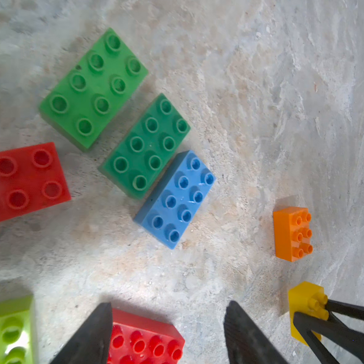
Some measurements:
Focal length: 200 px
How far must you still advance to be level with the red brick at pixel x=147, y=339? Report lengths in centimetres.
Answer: 2.1
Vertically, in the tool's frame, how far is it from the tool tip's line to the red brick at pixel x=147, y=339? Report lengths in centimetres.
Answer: down 6.1
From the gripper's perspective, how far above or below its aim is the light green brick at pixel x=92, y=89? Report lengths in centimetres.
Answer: up 8.4
